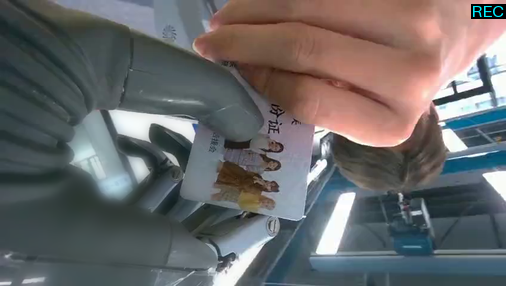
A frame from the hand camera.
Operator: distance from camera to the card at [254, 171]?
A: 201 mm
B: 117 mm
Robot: B
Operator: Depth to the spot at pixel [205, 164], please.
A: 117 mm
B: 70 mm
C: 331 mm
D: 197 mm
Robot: A
